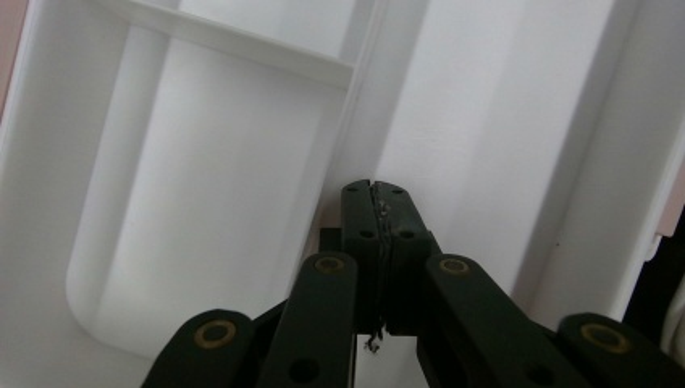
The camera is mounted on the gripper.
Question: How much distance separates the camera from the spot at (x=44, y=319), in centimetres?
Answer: It's about 10.6 centimetres away.

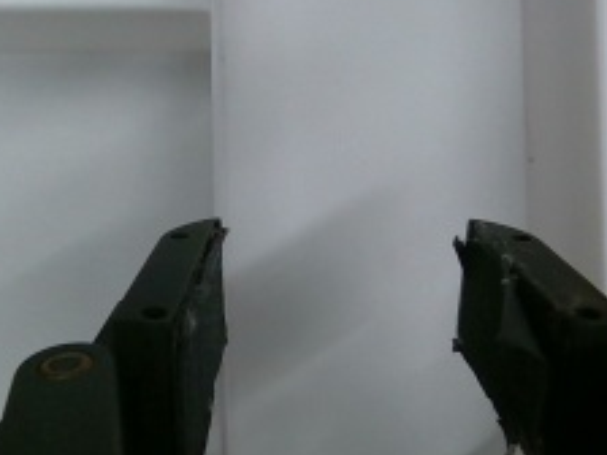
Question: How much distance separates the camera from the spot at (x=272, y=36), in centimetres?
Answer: It's about 14.0 centimetres away.

